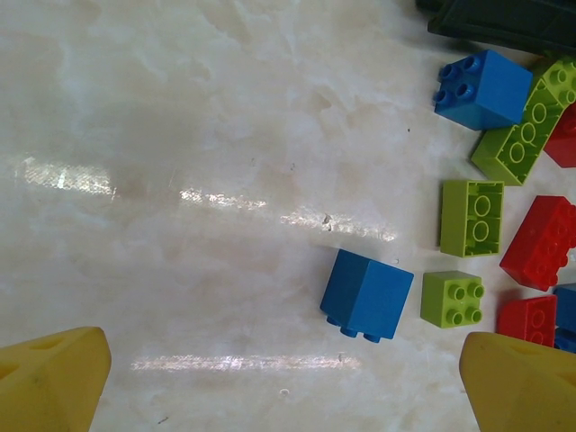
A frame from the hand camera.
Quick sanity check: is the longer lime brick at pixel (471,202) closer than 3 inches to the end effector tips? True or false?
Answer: False
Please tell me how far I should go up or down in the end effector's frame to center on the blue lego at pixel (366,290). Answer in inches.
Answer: For the arm to point straight at the blue lego at pixel (366,290), its up/down shift in the gripper's own frame is 1.7 inches down.
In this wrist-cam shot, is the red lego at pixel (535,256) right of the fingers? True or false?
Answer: True
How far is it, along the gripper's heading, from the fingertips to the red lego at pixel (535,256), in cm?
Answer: 14.2 centimetres ahead.
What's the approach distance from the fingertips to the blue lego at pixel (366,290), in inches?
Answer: 3.2 inches or so.
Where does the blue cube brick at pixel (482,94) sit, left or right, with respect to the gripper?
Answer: right
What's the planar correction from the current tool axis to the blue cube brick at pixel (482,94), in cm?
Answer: The gripper should go 11.3 centimetres to the right and 4.8 centimetres up.
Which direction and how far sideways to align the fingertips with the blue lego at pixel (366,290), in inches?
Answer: Maybe 1.7 inches to the right.
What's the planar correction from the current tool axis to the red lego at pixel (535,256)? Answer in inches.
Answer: The sideways and vertical offset from the gripper's axis to the red lego at pixel (535,256) is 6.9 inches to the right and 2.4 inches down.
